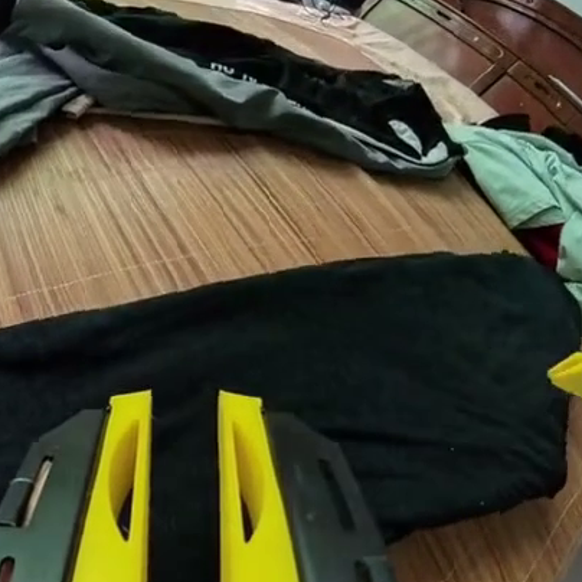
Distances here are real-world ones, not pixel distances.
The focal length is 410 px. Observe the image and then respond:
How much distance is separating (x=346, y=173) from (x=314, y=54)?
27.28 inches

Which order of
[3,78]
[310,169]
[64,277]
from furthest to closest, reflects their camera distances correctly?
[310,169] > [3,78] > [64,277]

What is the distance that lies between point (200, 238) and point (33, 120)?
0.764 ft

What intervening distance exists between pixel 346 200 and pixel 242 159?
0.501ft

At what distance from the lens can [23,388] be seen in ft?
0.65

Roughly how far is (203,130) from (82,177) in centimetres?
20.8

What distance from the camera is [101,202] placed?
0.37 meters

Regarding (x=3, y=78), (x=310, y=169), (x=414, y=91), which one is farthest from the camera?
(x=414, y=91)

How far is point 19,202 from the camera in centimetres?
33.0

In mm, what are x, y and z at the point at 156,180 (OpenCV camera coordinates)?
(-138, -125, 427)

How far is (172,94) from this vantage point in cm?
48.5

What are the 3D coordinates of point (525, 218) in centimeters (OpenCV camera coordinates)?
(52.4, -18.6, 86.8)

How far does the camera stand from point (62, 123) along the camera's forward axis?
435mm

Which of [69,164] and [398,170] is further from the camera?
[398,170]

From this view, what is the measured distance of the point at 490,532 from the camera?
1.103 feet

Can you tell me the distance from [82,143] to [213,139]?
17.6 centimetres

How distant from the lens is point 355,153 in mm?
661

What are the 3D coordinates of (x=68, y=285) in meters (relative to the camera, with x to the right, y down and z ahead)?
(-0.175, -0.012, 0.296)

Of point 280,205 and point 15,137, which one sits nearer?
point 15,137

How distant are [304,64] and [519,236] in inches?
22.92

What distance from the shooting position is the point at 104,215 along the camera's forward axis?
36.3 centimetres

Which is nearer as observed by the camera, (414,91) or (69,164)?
(69,164)

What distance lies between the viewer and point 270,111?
1.910 feet
